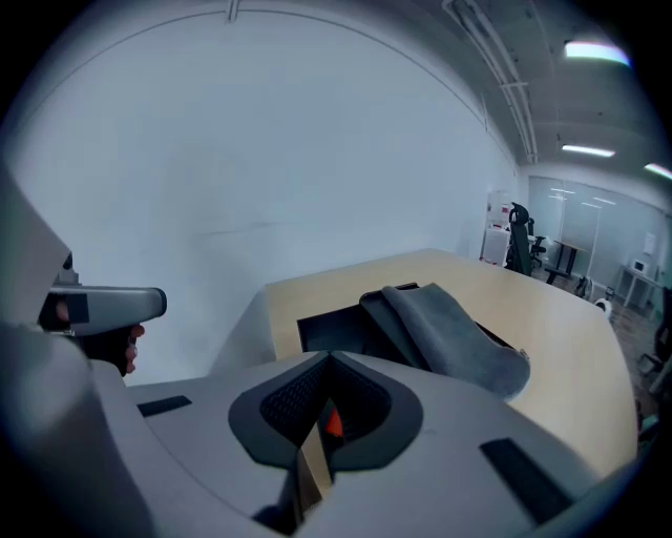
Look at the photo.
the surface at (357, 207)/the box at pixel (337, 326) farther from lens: the surface at (357, 207)
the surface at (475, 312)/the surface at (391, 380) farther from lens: the surface at (475, 312)
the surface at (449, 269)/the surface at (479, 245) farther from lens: the surface at (479, 245)
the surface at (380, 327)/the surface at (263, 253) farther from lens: the surface at (263, 253)
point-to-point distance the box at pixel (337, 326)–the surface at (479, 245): 185.6 cm
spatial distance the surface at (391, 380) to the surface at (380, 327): 17.5 cm
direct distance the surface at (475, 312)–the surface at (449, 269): 30.1 cm
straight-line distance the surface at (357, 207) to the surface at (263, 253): 42.0 cm
